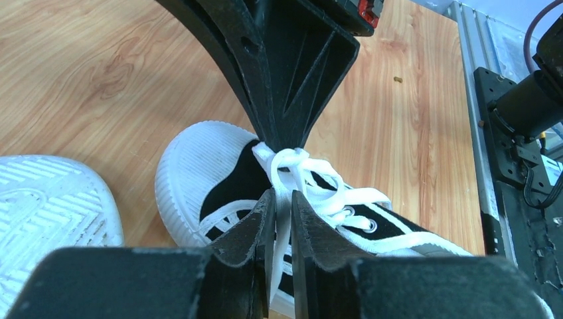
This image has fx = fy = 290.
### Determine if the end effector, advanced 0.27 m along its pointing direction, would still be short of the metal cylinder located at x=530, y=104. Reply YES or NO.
NO

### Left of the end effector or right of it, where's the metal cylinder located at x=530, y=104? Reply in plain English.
Looks like right.

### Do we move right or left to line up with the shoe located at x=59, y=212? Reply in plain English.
From what I can see, left.

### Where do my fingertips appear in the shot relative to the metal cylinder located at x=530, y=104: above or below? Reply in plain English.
The fingertips appear below the metal cylinder located at x=530, y=104 in the shot.

